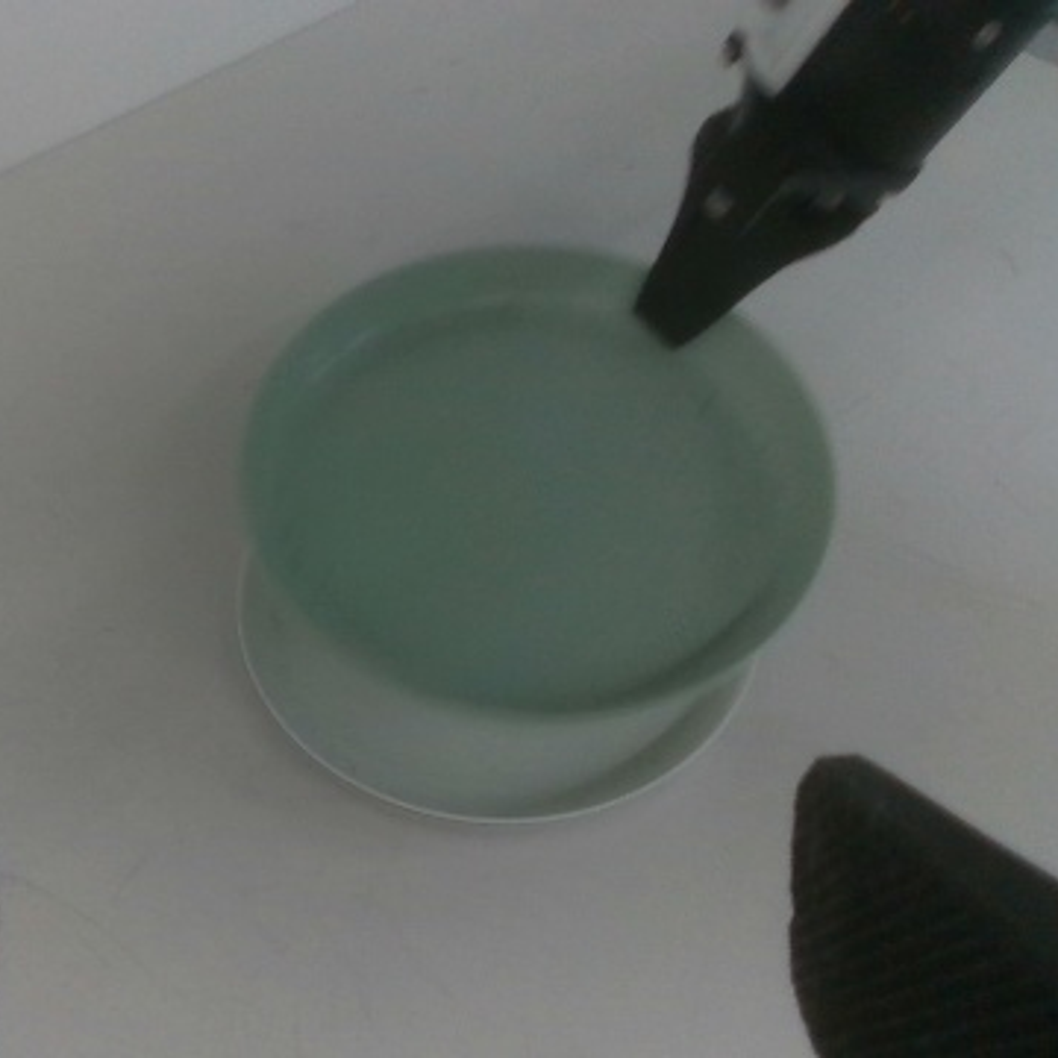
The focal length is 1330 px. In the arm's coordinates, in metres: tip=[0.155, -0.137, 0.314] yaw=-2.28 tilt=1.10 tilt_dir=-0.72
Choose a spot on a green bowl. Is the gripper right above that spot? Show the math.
Green bowl: pixel (542, 483)
Going straight down, the gripper lands: below the picture
Gap right in the picture: about 0.060 m
Gap up in the picture: about 0.254 m
Picture right, in the arm's axes = (cos(yaw), sin(yaw)) = (cos(-2.28), sin(-2.28)) = (-0.651, -0.759)
Picture up, in the arm's axes = (-sin(yaw), cos(yaw)) = (0.759, -0.651)
Move = gap right * picture right + gap up * picture up = 0.060 * (-0.651, -0.759) + 0.254 * (0.759, -0.651) = (0.154, -0.211) m
Target = tip + move = (0.155, -0.137) + (0.154, -0.211) = (0.309, -0.348) m
Length of the move = sqrt(0.154^2 + (-0.211)^2) = 0.261 m
Lined up (within 0.02 m)? 0.261 >= 0.02, so no
